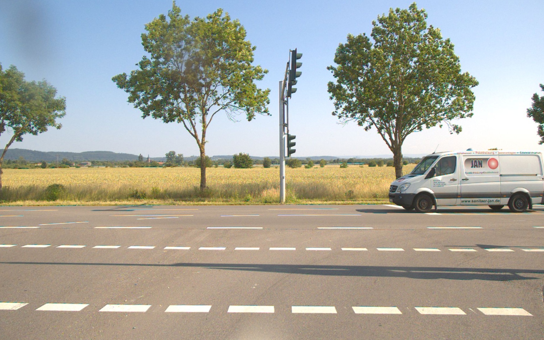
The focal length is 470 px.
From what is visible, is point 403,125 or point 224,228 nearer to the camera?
point 224,228

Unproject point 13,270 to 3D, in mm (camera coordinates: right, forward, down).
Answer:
(-3833, 7077, 1420)

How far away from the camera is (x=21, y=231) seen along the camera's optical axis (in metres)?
12.0

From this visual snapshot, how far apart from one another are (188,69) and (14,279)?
90.4 ft

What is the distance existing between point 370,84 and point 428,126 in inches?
306

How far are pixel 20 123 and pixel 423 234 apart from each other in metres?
29.9

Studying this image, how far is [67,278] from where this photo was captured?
6.68 meters

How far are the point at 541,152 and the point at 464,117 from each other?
13409 millimetres

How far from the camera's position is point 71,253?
8686 millimetres

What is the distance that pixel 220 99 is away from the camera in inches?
1266

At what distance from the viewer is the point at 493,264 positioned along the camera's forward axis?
25.0ft

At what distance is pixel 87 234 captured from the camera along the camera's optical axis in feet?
37.3

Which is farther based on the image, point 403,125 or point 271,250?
point 403,125

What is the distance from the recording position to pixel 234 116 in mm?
32477

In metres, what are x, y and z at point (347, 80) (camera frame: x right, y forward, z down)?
(5.84, 36.22, -6.53)

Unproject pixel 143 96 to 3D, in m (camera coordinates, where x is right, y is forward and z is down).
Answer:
(-9.21, 33.96, -5.01)

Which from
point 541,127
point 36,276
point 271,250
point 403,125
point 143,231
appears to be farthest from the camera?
point 541,127

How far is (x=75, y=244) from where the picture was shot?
9.75 metres

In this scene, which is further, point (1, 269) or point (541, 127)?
point (541, 127)

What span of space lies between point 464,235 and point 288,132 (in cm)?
1567

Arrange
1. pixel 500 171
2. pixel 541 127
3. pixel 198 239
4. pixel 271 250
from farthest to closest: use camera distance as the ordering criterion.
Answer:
pixel 541 127 > pixel 500 171 > pixel 198 239 > pixel 271 250

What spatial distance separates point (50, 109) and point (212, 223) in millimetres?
27231

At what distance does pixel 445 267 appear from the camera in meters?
7.43
